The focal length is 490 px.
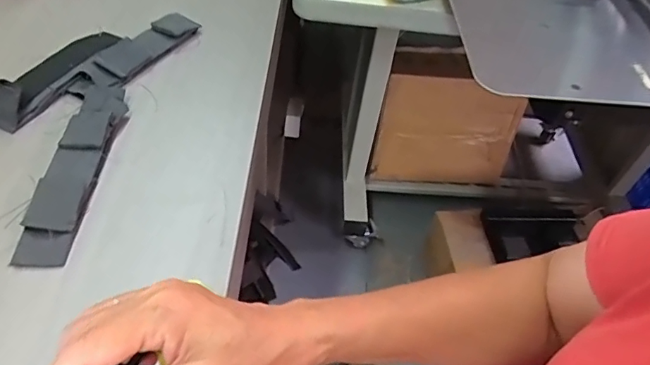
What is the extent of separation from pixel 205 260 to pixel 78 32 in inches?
16.35

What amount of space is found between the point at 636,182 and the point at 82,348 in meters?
1.34

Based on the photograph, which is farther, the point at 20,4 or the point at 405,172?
the point at 405,172

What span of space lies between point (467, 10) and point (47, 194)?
2.274 feet

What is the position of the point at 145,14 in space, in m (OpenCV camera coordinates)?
(-0.247, -0.232, 0.680)

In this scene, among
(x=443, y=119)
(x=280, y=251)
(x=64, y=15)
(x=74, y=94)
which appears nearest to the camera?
(x=74, y=94)

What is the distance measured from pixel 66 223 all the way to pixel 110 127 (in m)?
0.13

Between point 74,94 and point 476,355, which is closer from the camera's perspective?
point 476,355

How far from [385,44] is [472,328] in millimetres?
777

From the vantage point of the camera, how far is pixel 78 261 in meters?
0.44

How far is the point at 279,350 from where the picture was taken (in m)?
0.27

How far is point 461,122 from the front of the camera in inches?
47.69

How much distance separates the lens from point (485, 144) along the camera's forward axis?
4.108ft

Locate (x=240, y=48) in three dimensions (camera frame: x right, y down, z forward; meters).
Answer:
(-0.116, -0.183, 0.675)

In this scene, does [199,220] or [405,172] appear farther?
[405,172]

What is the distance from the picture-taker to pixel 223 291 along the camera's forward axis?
1.500 ft

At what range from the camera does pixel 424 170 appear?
1327mm

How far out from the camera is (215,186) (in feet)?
1.67

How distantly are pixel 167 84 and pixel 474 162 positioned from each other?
0.91m

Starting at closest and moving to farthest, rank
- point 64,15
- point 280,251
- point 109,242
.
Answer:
point 109,242
point 64,15
point 280,251

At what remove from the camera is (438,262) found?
1.14 metres

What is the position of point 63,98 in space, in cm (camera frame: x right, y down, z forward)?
(-30.2, -9.7, 57.0)

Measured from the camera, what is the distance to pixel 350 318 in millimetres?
300
